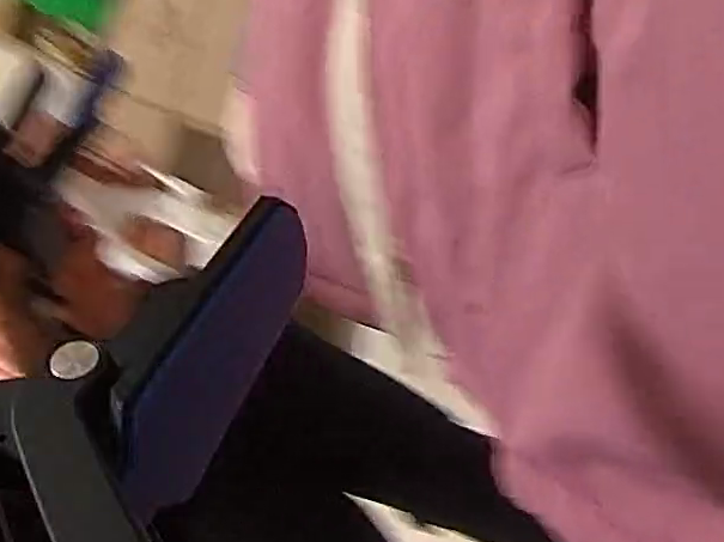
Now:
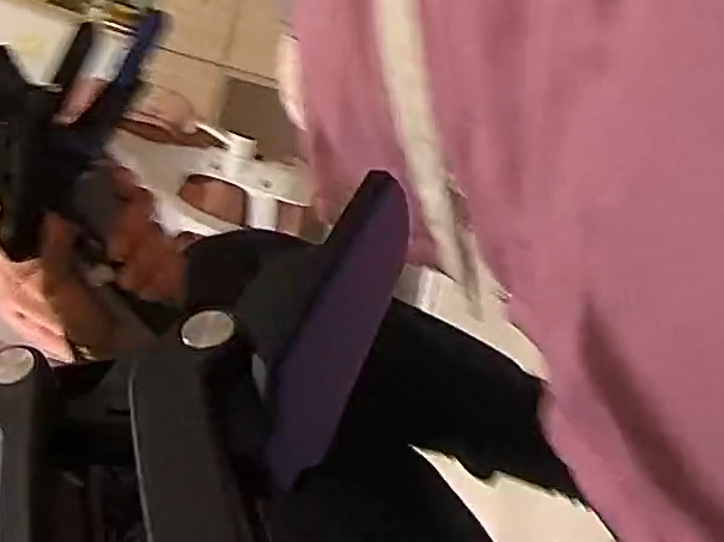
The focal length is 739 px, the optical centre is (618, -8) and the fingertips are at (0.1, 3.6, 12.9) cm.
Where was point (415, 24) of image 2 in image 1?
[366, 98]
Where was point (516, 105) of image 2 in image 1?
[463, 185]
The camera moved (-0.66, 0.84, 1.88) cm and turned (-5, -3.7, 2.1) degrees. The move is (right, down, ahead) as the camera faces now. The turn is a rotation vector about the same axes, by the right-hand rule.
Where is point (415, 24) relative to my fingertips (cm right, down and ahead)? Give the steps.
Match in image 1: (366, 98)
Lens distortion: too large to triangulate
Depth by eye ≈ 30.1 cm
Right of the camera ≈ -8.5 cm
Down from the camera ≈ 1.3 cm
Offset = (right, down, depth) - fingertips = (-8.5, 1.3, 30.1) - (0.1, 3.6, 12.9) = (-8.6, -2.3, 17.2) cm
Between the fingers? no
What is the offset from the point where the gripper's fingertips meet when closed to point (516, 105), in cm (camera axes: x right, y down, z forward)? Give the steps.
Match in image 1: (463, 185)
Lens distortion: too large to triangulate
Depth by eye ≈ 19.0 cm
Right of the camera = (x - centre x) * depth / focal length = (516 - 618) * 19.0 / 739 = -2.6 cm
Down from the camera = (y - centre y) * depth / focal length = (105 - (-8)) * 19.0 / 739 = 2.9 cm
Offset = (right, down, depth) - fingertips = (-2.6, 2.9, 19.0) - (0.1, 3.6, 12.9) = (-2.7, -0.7, 6.1) cm
Between the fingers? no
